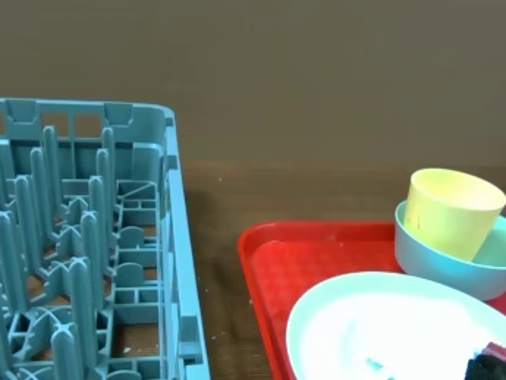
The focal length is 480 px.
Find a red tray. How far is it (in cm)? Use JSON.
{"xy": [295, 254], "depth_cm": 45.0}
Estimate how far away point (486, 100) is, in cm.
64.5
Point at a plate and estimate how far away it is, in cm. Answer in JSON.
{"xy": [370, 310], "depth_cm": 37.7}
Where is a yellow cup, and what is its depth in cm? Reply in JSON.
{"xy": [455, 200], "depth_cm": 40.7}
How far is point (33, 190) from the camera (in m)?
0.380
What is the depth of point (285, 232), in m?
0.468
